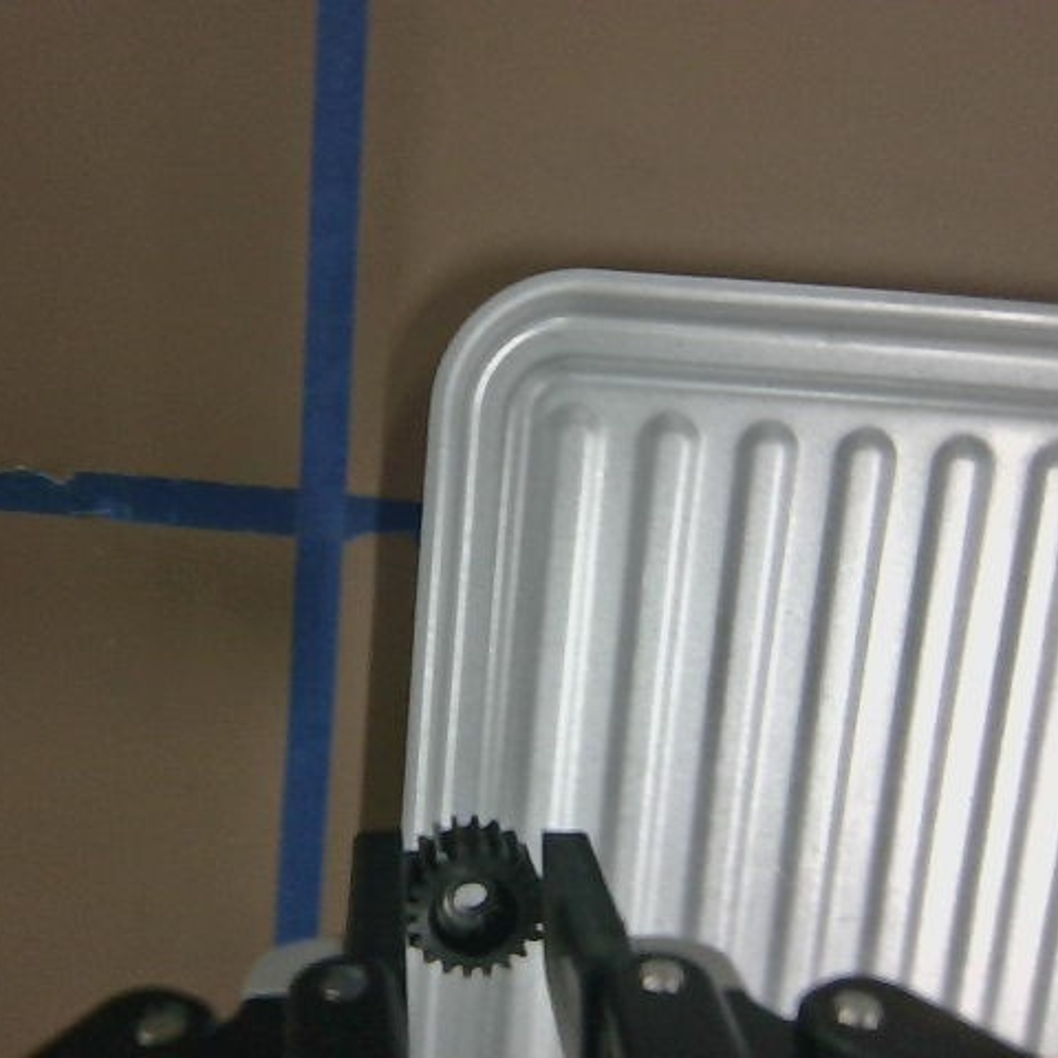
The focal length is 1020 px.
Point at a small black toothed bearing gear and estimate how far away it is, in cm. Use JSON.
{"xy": [472, 882], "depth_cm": 15.5}
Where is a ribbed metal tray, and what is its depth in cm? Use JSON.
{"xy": [757, 618], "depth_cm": 21.4}
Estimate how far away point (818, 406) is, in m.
0.207
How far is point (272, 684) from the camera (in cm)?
21.9
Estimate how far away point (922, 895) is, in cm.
22.3
